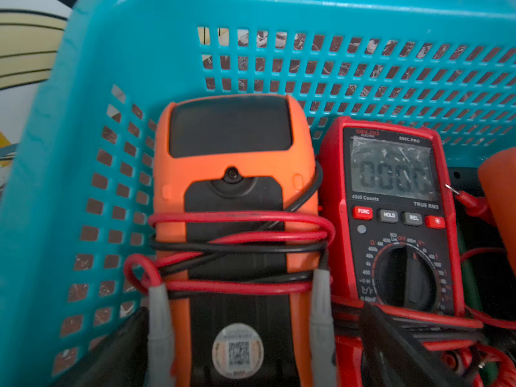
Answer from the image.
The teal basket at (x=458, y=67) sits 0.182 meters from the gripper's fingertips.
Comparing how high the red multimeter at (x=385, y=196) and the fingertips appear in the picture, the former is higher.
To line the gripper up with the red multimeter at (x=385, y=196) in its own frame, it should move 0.082 meters right and 0.023 meters up.
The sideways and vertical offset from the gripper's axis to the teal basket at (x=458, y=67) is 0.127 meters right and 0.092 meters up.
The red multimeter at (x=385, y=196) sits 0.104 meters from the gripper's fingertips.
